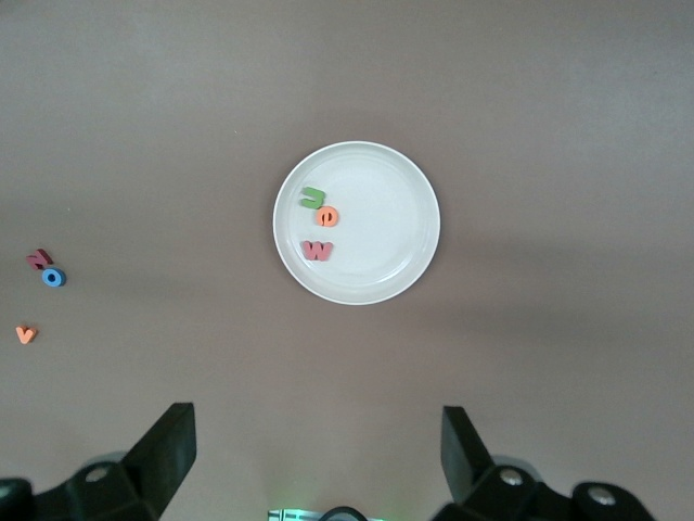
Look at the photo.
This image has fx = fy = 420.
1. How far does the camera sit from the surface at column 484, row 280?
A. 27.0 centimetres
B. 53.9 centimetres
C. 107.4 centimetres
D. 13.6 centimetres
B. 53.9 centimetres
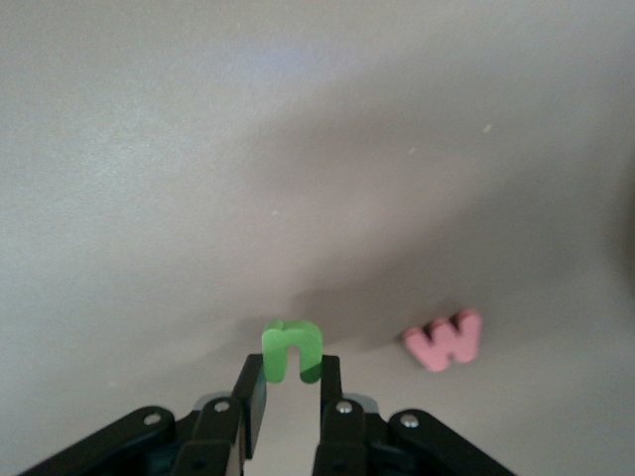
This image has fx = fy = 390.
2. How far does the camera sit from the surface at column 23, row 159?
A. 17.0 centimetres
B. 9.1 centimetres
A. 17.0 centimetres
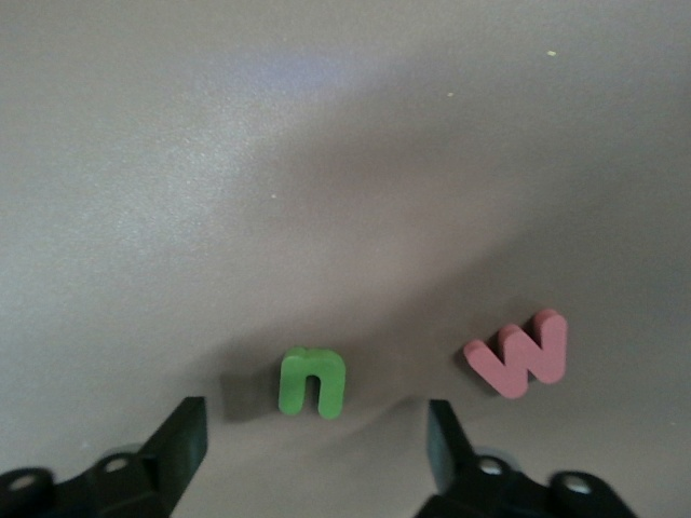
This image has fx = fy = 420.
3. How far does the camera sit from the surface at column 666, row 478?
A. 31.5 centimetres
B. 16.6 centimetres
B. 16.6 centimetres
